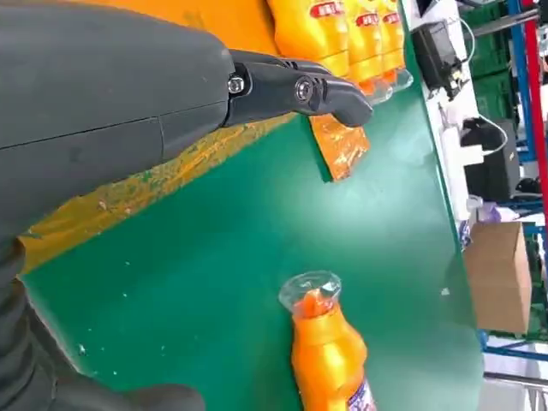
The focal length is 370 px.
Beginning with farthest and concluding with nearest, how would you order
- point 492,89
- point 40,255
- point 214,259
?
point 492,89, point 214,259, point 40,255

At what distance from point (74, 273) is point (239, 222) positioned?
14.1 cm

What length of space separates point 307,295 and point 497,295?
637mm

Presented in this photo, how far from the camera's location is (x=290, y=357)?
360 millimetres

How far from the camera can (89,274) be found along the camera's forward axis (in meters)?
0.227

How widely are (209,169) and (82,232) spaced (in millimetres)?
113

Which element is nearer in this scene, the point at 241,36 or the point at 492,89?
the point at 241,36

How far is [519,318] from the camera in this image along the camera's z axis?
2.537 ft

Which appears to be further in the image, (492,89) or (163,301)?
(492,89)

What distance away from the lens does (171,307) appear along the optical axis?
10.59 inches

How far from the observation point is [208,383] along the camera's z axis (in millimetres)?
286

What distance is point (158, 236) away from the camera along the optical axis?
0.266m

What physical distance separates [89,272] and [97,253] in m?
0.012

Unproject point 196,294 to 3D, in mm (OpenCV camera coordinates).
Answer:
(-61, 70, 286)

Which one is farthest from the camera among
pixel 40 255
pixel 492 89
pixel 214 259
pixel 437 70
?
pixel 492 89

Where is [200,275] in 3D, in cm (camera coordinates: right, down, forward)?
(-5.8, 5.5, 29.1)

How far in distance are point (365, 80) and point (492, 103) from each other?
5.653 feet

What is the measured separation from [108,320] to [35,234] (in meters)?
0.070

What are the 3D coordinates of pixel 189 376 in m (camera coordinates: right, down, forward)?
(-0.064, 0.129, 0.275)

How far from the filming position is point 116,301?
0.239 m

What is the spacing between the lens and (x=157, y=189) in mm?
268

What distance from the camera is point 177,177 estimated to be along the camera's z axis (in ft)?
0.923
